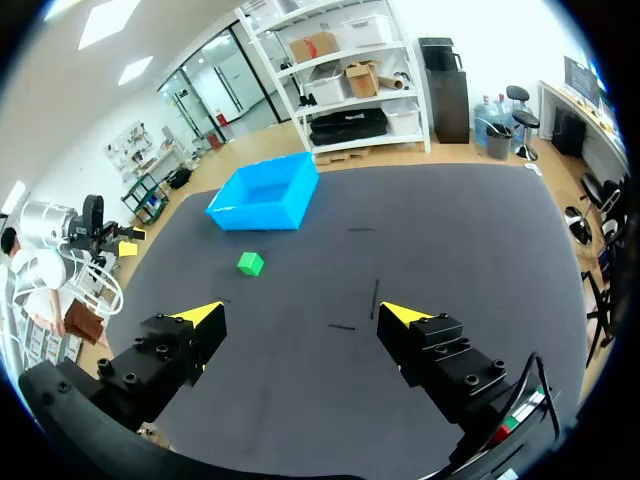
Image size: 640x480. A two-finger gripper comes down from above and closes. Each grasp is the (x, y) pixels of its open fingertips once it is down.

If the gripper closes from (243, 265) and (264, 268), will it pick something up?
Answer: Yes

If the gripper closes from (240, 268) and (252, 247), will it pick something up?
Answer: No

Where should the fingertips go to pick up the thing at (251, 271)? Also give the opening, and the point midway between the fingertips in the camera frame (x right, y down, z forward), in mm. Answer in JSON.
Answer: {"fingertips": [[245, 279], [260, 253]], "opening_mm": 57, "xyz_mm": [-101, 60, 372]}

